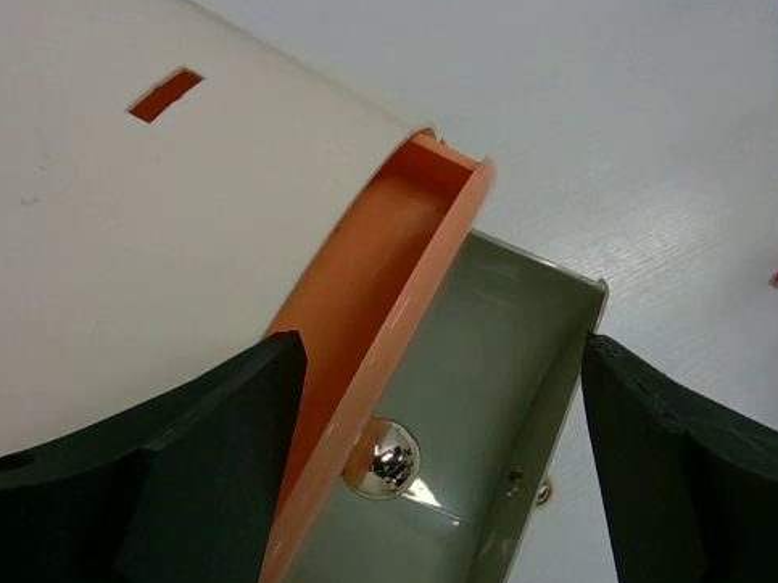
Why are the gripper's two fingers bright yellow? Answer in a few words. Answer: They aren't yellow; they're black.
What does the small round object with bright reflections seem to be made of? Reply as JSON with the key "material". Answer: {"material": "metal"}
What is the forward (approach-axis) distance from the jaw tips to the spot at x=137, y=205? Reply in plain English. Answer: Roughly 2.4 centimetres.
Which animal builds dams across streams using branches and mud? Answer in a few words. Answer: The beaver.
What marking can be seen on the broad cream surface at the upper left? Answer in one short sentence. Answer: It has a small reddish-orange rectangle on it.
How far laterally do the gripper fingers have to travel to be aligned with the spot at x=137, y=205? Reply in plain English. Answer: That's 6.9 centimetres to the left.
